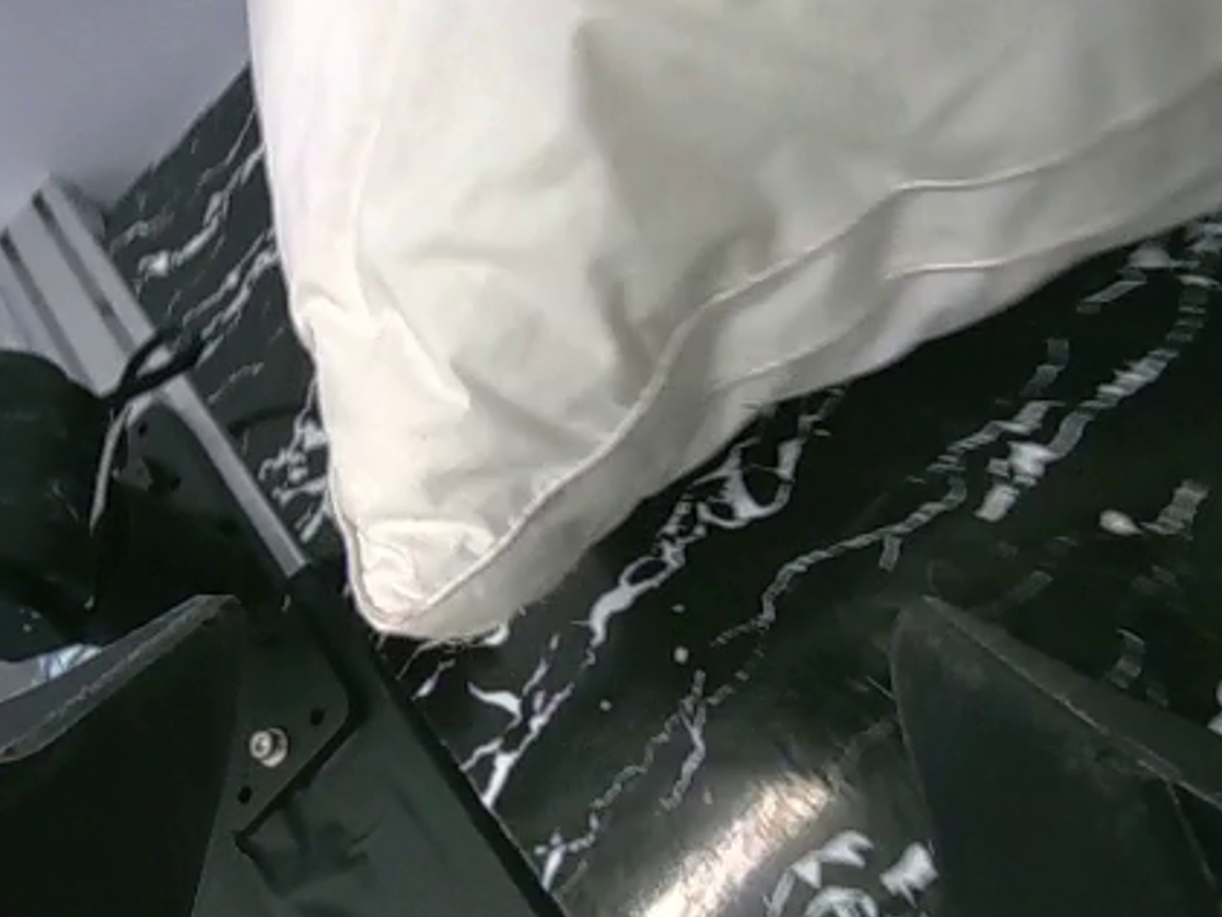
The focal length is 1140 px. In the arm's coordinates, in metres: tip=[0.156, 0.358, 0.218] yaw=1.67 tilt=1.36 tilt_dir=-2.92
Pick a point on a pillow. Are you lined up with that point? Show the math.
Pillow: pixel (686, 91)
Spot straight below the gripper: (925, 835)
Gap right in the picture ≈ 0.006 m (measured parallel to the ground, though from here the point appears left of the landing spot)
Gap up in the picture ≈ 0.124 m
Picture right, in the arm's axes = (cos(yaw), sin(yaw)) = (cos(1.67), sin(1.67)) = (-0.099, 0.995)
Picture up, in the arm's axes = (-sin(yaw), cos(yaw)) = (-0.995, -0.099)
Move = gap right × picture right + gap up × picture up = 0.006 × (-0.099, 0.995) + 0.124 × (-0.995, -0.099) = (-0.124, -0.006) m
New position = tip + move = (0.156, 0.358) + (-0.124, -0.006) = (0.032, 0.352) m
Length of the move = √((-0.124)² + (-0.006)²) = 0.124 m
Lined up (within 0.02 m)? 0.124 ≥ 0.02, so no
